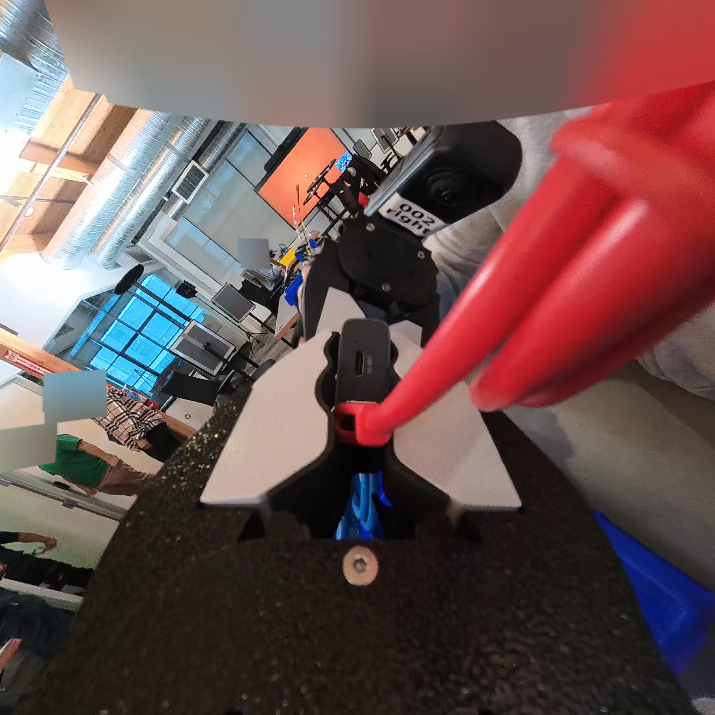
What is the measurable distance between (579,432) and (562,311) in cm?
32.8

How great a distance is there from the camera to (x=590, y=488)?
261 mm

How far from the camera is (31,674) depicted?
225.9 cm

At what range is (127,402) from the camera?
3.215 metres

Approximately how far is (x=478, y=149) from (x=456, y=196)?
25 millimetres

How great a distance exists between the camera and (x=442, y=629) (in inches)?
1.69

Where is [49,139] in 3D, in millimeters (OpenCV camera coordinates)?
(-3397, -2407, 3306)

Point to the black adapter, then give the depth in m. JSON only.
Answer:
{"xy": [361, 361], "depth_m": 0.105}

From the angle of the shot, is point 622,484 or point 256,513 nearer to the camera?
point 256,513

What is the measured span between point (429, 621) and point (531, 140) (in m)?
0.298

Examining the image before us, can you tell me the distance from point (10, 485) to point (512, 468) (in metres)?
5.002

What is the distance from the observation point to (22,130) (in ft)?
6.335

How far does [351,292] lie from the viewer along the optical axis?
7.48 inches

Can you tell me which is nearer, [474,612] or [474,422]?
[474,612]

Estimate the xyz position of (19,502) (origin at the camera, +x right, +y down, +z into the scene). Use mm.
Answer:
(-3592, 1536, 3185)

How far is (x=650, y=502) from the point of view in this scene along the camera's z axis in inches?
9.00

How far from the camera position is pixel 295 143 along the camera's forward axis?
4847mm

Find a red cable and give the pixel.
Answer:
(483, 329)

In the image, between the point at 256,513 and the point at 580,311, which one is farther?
the point at 256,513
